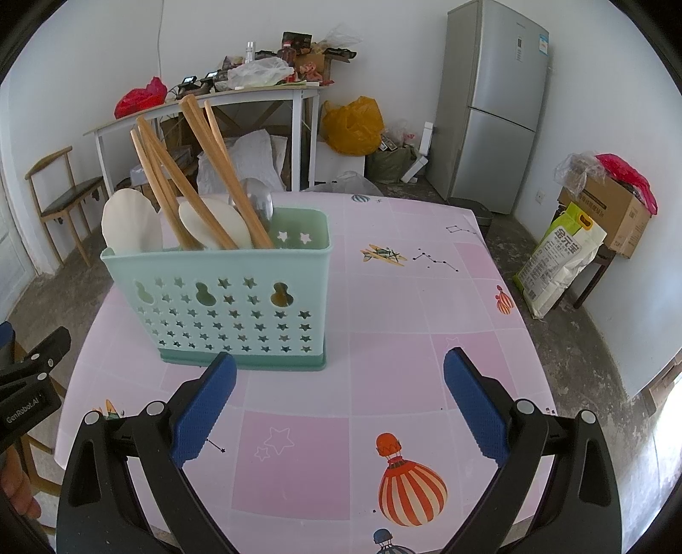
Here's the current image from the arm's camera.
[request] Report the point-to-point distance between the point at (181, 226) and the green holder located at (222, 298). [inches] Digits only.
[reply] 2.7
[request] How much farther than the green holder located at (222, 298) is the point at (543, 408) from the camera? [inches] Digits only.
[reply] 1.2
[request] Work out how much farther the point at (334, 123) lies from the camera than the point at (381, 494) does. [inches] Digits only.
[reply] 52.0
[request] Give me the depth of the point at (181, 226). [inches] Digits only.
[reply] 7.0
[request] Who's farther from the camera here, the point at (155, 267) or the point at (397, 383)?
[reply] point at (397, 383)
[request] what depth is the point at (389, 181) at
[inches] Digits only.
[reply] 74.8
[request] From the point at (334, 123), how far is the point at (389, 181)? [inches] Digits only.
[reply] 25.3
